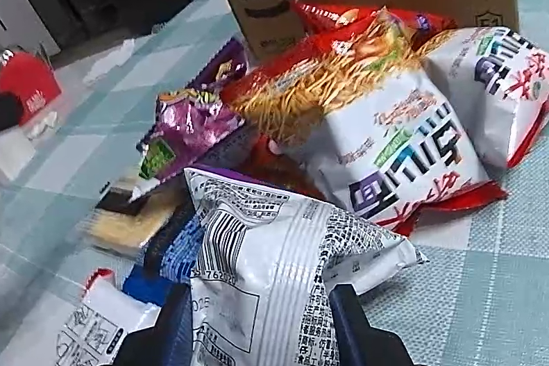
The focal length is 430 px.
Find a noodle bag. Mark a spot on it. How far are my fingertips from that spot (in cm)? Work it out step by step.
Where the fingertips would meet: pixel (261, 308), depth ≈ 12.9 cm
Noodle bag: pixel (350, 105), depth ≈ 15.8 cm
Ahead = object depth - fingertip depth = 15.8 - 12.9 = 2.9 cm
Right of the fingertips ≈ 3.4 cm
Down from the fingertips ≈ -6.9 cm
Distance = √(ahead² + right² + down²) = √(2.9² + 3.4² + (-6.9)²) = 8.2 cm
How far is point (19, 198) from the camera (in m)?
0.375
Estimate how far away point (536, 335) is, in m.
0.128
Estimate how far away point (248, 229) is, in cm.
11.0
